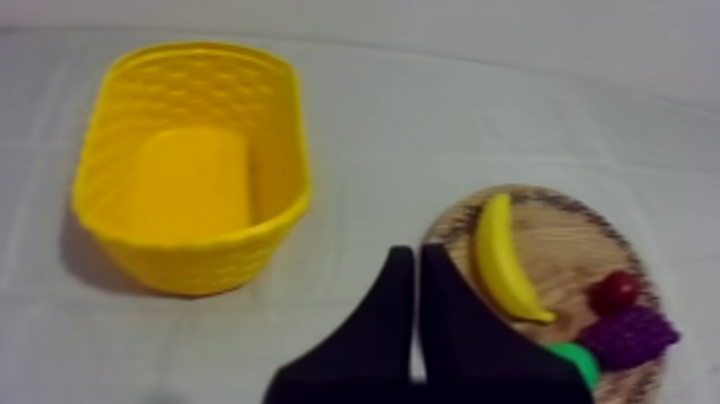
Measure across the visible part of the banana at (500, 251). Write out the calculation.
True size ≈ 13.0 cm
Edges: (483, 207), (527, 319)
Apparent size = sqrt((527 - 483)^2 + (319 - 207)^2) = 120 px
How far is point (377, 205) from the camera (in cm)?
53.0
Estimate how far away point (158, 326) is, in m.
0.360
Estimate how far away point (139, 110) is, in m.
0.430
